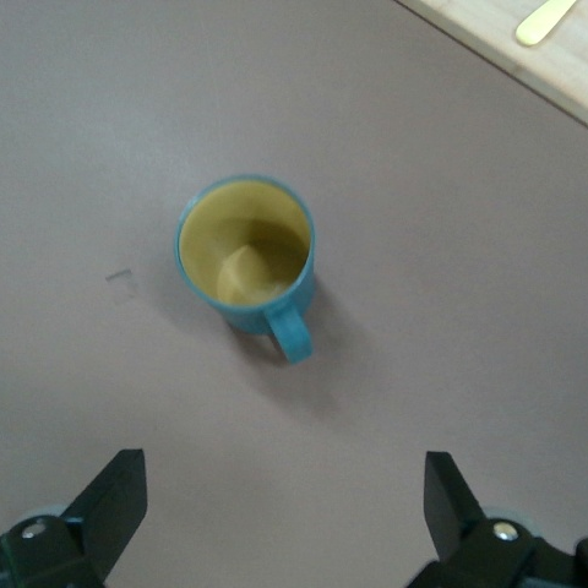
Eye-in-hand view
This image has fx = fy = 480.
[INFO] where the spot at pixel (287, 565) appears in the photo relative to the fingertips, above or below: below
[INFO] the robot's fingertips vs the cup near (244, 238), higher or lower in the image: lower
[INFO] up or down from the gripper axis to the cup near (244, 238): up
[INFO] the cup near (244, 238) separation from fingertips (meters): 0.224
